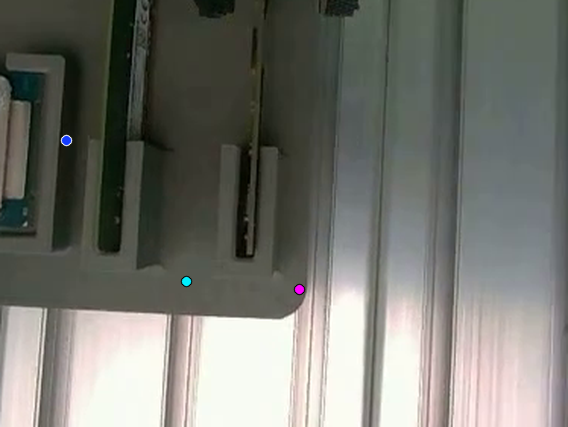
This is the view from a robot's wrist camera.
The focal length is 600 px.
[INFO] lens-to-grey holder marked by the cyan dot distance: 7.2 inches
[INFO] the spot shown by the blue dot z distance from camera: 7.1 inches
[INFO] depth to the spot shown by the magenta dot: 7.2 inches
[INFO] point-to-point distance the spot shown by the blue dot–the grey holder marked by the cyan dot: 2.2 inches
